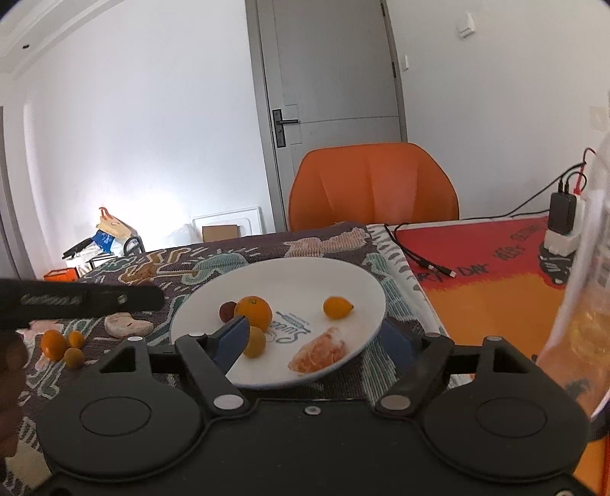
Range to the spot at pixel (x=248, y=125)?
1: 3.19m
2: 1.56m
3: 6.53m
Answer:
2
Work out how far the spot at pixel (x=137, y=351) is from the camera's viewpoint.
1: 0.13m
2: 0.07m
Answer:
2
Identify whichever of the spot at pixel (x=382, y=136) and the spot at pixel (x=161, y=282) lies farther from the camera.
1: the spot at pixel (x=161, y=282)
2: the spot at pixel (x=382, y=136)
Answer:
2
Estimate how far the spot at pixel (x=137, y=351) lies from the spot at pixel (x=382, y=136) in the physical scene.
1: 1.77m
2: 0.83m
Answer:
1
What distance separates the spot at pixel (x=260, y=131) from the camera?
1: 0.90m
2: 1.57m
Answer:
2
